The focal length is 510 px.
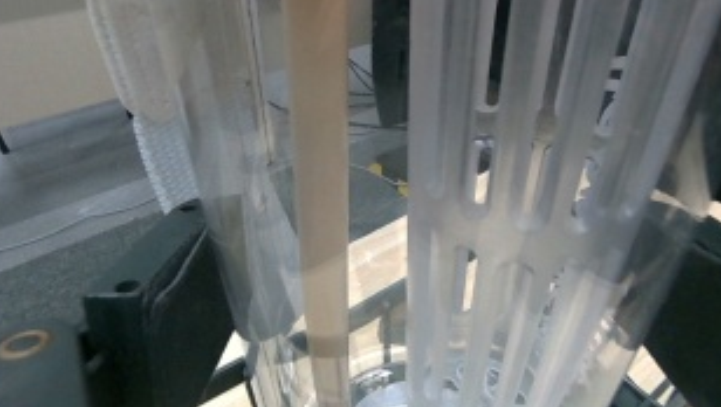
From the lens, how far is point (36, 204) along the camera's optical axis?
153.5cm

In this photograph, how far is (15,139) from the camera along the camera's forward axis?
1857mm

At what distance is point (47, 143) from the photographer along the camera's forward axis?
183.0 centimetres

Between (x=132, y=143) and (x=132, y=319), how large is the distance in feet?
6.295

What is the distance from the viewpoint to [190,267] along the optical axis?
0.258 ft

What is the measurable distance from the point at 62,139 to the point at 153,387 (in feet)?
6.791

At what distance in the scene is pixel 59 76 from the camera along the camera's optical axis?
4.057ft

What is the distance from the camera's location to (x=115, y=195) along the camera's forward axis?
1567 millimetres

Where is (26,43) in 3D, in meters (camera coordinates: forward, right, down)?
(1.170, -0.755, -0.365)

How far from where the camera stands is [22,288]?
1.259 metres

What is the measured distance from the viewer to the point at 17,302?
1.223 metres

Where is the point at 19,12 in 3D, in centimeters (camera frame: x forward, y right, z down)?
(113.5, -75.0, -42.2)

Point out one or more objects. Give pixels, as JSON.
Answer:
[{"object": "pale wooden stick", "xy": [317, 136]}, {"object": "slotted white insert", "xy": [523, 192]}]
